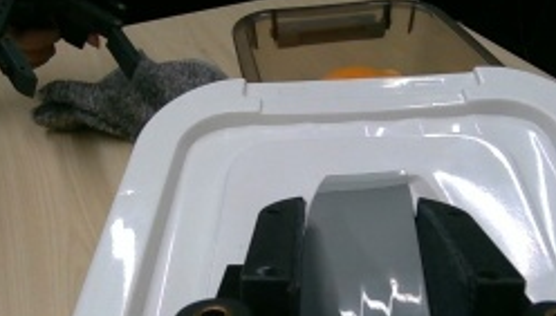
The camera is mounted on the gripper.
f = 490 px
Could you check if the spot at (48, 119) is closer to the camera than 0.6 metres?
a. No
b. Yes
b. Yes
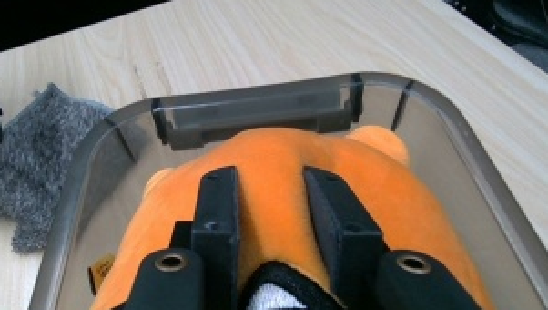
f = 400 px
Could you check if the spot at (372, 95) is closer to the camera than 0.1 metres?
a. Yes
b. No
b. No
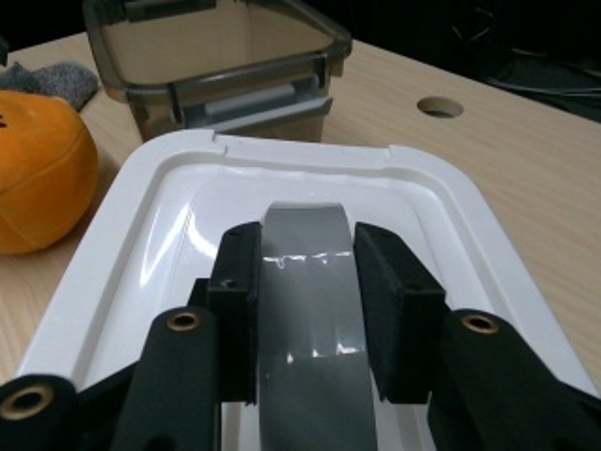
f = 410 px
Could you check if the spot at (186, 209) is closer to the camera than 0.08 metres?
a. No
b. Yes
a. No
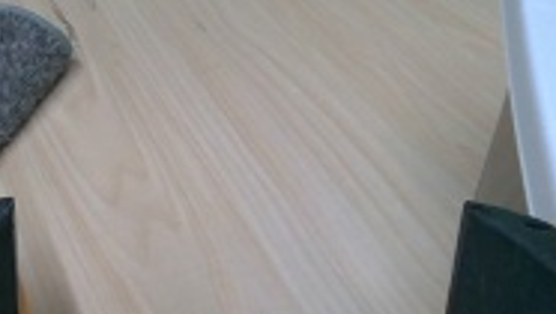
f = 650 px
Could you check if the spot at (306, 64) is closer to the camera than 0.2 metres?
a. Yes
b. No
b. No
